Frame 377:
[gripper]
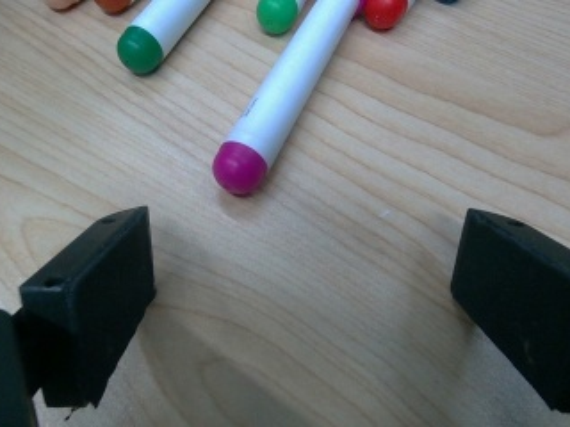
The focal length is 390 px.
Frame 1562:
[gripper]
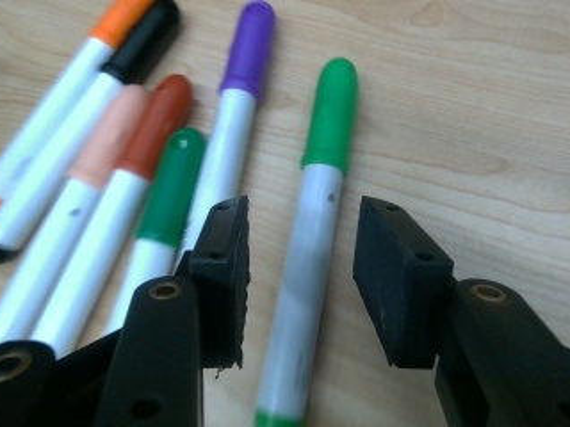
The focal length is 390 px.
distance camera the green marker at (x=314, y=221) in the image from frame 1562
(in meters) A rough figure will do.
0.13
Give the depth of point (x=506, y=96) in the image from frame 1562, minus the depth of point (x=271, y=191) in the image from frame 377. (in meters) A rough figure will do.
0.03
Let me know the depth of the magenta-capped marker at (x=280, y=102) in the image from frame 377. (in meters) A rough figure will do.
0.12
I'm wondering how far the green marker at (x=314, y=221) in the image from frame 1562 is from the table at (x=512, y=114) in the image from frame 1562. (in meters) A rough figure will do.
0.09
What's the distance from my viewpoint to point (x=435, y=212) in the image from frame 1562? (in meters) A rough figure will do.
0.14
